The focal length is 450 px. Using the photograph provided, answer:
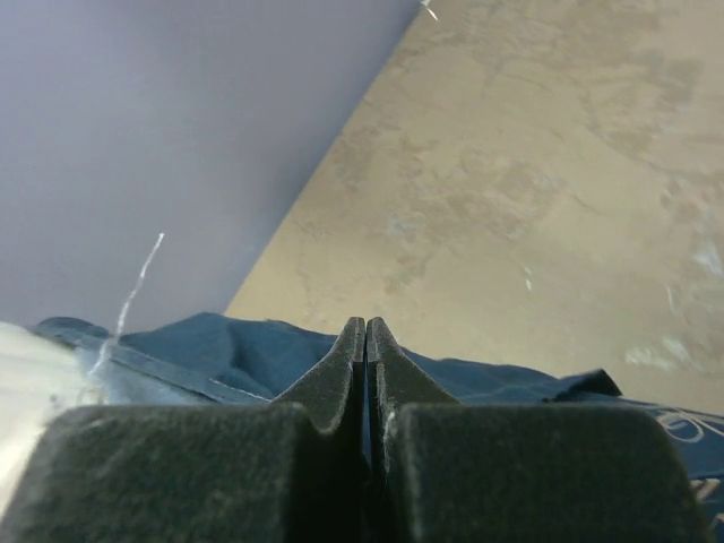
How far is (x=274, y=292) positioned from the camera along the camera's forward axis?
674 mm

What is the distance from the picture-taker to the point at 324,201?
674 mm

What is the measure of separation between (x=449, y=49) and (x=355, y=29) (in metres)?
0.17

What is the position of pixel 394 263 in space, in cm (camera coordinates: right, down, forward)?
(3.0, -1.8, 53.8)

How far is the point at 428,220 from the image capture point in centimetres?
53.0

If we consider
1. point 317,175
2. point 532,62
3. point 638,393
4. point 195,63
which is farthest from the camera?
point 317,175

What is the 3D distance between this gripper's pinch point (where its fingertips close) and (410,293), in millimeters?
360

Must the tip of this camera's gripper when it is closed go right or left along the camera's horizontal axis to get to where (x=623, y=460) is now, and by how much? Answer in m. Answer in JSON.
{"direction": "right", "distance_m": 0.019}

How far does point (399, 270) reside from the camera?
52.8 centimetres

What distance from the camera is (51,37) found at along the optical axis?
50.2cm

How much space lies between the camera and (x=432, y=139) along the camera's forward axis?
573 millimetres

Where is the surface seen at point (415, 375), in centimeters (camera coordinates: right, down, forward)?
(1.0, 2.0, 9.3)

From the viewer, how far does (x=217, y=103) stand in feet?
2.07

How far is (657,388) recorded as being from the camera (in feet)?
1.07

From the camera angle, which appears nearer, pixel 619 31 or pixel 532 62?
pixel 619 31

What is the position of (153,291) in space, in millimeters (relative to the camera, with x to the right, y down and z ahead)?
(-344, 22, 703)

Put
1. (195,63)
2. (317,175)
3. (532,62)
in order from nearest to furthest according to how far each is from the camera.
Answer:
(532,62) < (195,63) < (317,175)

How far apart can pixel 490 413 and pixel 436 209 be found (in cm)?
50.6

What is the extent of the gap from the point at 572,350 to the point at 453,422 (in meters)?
0.38

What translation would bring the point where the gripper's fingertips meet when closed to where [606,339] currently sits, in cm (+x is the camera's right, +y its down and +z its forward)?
(19.5, 3.5, 21.0)

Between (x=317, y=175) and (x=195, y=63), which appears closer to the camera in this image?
(x=195, y=63)

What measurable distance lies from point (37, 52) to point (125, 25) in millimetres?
101

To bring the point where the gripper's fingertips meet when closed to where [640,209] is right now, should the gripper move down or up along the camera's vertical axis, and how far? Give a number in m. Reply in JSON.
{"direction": "up", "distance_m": 0.074}

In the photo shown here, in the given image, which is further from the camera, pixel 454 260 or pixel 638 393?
pixel 454 260

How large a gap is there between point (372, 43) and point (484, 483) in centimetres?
79.5

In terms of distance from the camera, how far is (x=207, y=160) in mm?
658
